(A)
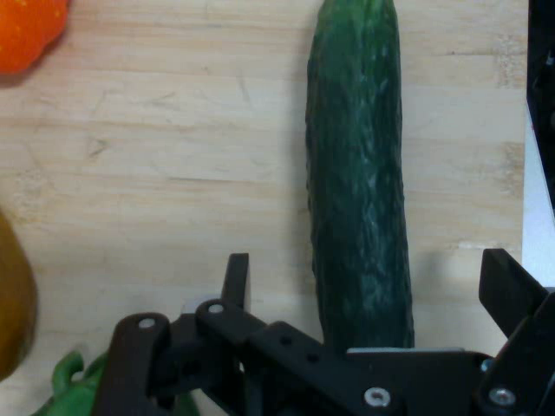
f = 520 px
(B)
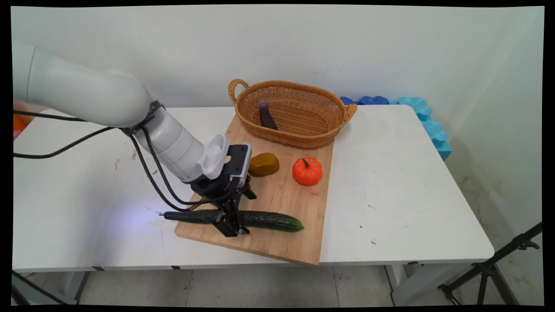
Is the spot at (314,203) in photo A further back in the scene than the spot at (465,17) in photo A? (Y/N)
N
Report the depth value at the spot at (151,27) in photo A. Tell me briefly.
Close to 24.7 cm.
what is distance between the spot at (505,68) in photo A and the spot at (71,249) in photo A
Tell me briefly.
Somewhere around 20.7 cm.
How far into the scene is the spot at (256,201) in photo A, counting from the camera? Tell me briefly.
About 23.1 cm.
